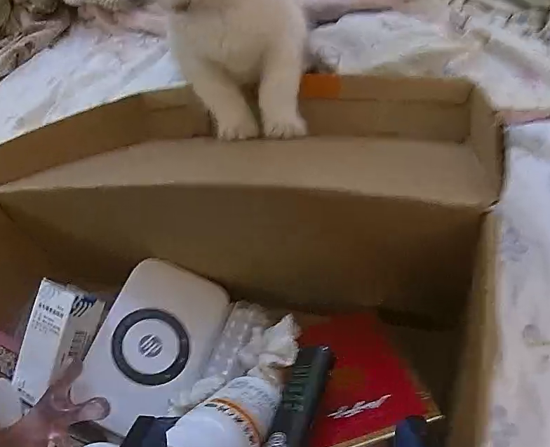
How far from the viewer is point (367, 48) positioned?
0.301 m

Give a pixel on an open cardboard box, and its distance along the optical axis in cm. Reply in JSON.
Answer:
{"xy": [240, 235], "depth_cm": 19.1}

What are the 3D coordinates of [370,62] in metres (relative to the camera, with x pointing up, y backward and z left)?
(0.120, -0.297, -0.068)

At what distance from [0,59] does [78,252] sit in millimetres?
677

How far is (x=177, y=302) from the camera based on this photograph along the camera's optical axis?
0.712ft

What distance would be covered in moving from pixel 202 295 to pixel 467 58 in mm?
250

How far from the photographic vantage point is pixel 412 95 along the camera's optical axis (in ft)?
0.937

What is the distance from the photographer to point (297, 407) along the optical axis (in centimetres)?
13.8

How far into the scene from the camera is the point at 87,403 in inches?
6.68

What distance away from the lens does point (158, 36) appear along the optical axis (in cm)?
52.4

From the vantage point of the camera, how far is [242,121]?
0.300 m

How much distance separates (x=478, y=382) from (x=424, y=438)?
24 millimetres

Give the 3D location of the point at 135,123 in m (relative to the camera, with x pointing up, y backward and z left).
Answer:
(0.090, -0.354, 0.118)

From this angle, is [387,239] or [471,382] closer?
[471,382]

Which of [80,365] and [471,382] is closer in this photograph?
[471,382]

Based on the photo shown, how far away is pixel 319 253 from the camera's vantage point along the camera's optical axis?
0.600ft

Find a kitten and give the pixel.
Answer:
(233, 17)

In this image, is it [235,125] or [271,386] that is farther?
[235,125]

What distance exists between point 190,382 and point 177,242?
69 mm

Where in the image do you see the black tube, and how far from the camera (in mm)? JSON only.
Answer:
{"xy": [286, 445], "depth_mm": 128}
